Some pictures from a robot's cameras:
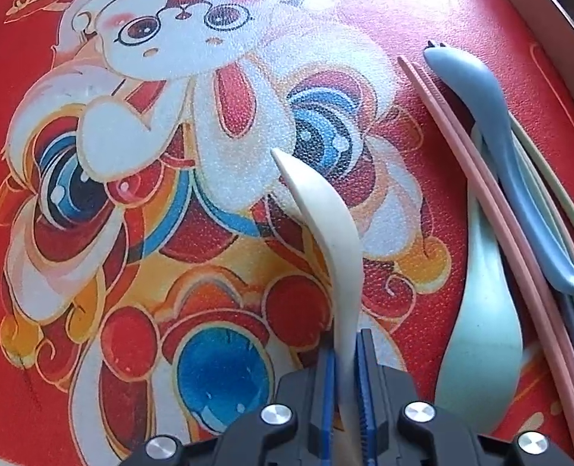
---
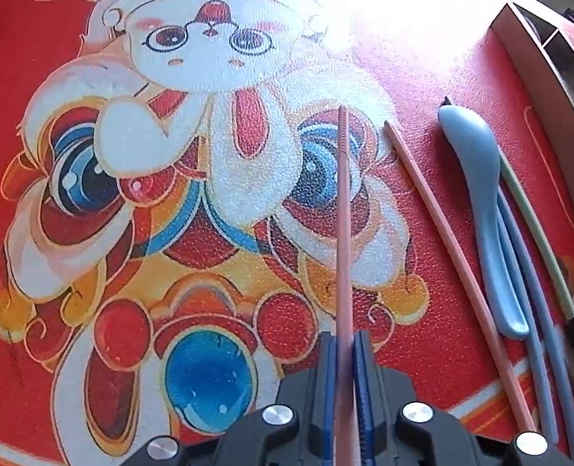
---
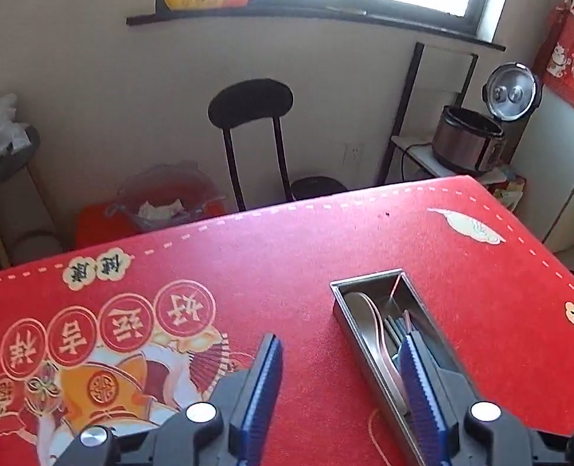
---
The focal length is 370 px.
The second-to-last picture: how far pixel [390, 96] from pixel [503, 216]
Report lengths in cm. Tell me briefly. They're about 10.2 cm apart.
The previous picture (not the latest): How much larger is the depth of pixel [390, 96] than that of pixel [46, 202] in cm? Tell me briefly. Looks like 6.9 cm.
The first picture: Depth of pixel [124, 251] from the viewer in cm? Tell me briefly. That's 13.7 cm.
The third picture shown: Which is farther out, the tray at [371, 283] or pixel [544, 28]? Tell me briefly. My answer is pixel [544, 28].
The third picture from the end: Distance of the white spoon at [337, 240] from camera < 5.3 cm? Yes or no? no
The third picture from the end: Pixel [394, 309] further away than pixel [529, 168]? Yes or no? no
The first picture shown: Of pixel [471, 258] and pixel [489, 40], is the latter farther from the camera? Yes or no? yes
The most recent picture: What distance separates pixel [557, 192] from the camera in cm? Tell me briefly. Approximately 149.6 cm.
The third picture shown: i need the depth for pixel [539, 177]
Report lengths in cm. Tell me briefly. That's 159.2 cm.
